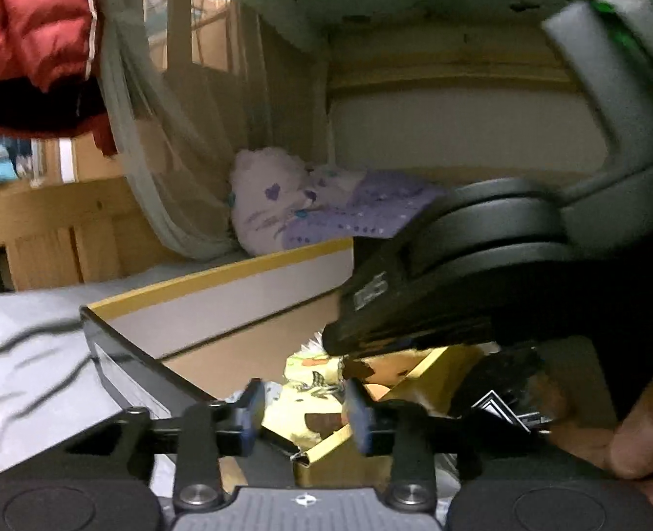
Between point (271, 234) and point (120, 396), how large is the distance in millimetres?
640

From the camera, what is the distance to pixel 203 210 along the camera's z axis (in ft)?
2.789

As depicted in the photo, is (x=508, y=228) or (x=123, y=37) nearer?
(x=508, y=228)

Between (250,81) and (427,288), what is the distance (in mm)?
1113

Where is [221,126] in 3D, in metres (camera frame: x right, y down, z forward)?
(-0.271, -0.371, 0.883)

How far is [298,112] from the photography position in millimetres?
1301

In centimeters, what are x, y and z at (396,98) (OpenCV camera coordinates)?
(30.5, -71.9, 143.0)

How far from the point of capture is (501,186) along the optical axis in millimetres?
73

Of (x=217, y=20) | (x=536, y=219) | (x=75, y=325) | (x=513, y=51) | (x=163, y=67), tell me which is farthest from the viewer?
(x=513, y=51)

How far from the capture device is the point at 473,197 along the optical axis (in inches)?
2.95

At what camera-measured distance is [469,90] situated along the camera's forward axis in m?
1.305

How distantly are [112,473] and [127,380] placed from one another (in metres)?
0.239

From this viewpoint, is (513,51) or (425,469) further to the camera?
(513,51)

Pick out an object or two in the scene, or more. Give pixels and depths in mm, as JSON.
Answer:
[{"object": "yellow plush", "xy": [303, 395], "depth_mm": 259}, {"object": "pillow", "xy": [273, 195], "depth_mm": 924}]

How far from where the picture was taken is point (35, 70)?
13.91 inches

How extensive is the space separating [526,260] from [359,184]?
1170 mm

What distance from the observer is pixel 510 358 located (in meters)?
0.310

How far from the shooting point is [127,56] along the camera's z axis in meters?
0.551
